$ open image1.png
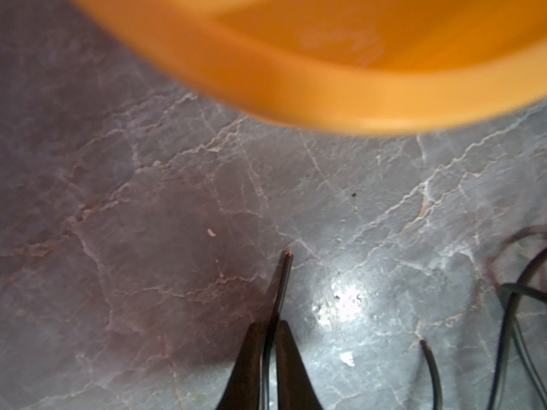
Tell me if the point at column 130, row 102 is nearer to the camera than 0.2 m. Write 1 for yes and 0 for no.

1

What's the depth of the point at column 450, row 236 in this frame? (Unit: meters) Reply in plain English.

Estimated at 0.100 m.

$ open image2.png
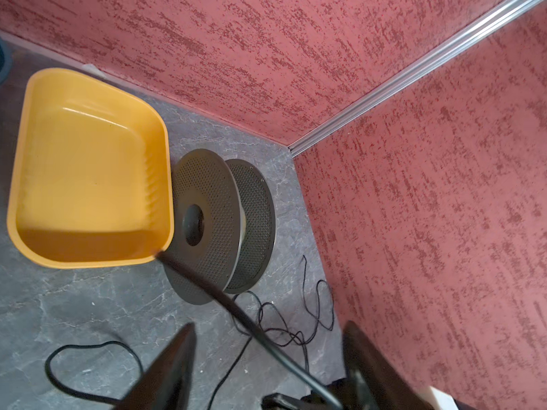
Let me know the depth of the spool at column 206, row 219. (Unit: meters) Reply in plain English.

Depth: 0.302 m.

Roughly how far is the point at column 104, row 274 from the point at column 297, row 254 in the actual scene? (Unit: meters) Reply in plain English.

About 0.473 m apart.

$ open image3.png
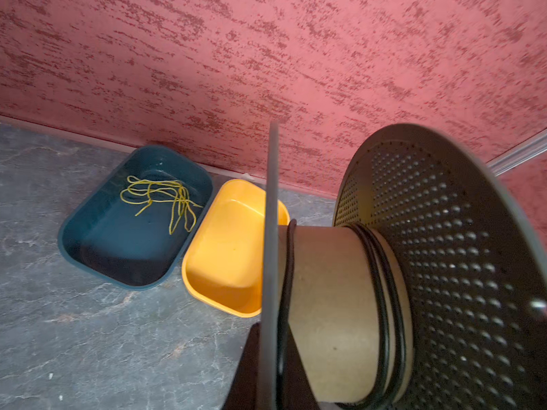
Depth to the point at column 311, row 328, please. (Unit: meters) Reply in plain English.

Looks like 0.101 m.

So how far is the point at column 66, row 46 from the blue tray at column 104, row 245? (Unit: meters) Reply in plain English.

~0.291 m

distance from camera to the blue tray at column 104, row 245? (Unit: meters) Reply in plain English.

It's roughly 0.385 m from the lens.

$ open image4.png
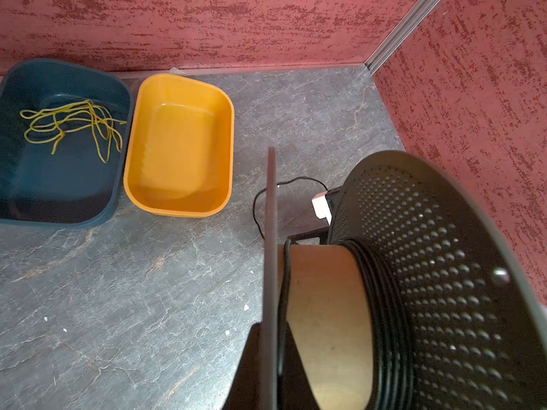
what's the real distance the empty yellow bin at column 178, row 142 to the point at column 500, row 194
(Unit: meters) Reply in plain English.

It's about 0.780 m.

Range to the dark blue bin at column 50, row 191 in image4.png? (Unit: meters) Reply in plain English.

That's 0.353 m.

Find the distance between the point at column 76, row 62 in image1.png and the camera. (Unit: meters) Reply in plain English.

It's about 0.081 m away.

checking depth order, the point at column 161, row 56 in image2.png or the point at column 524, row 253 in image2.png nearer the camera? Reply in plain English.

It looks like the point at column 161, row 56 in image2.png is nearer.

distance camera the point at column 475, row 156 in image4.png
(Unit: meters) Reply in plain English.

Roughly 0.616 m.

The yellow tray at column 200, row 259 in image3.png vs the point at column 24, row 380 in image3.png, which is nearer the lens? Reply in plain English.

That would be the point at column 24, row 380 in image3.png.

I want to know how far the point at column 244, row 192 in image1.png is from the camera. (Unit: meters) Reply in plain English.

Around 0.091 m.

